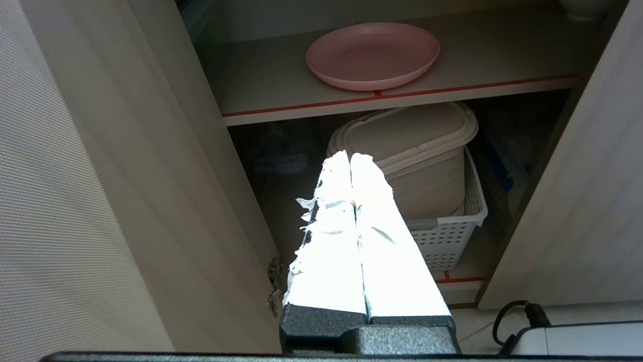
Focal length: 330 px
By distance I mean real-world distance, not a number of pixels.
Prompt: Distance from the spot at [53, 93] to the spot at [339, 286]?
Response: 223 millimeters

Prompt: please estimate depth for the spot at [339, 286]
Response: 73 millimeters

Prompt: Where along the depth axis is the spot at [178, 279], counting from the camera?
Response: 312 millimeters

